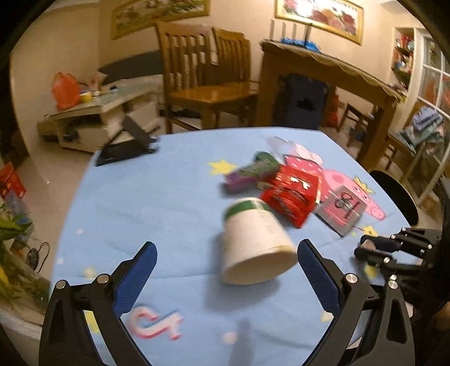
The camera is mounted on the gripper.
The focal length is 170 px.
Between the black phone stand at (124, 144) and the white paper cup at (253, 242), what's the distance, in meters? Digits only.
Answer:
0.337
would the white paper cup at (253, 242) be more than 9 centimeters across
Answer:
no
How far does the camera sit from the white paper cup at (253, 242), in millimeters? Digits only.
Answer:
134
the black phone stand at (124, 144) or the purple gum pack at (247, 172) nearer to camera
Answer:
purple gum pack
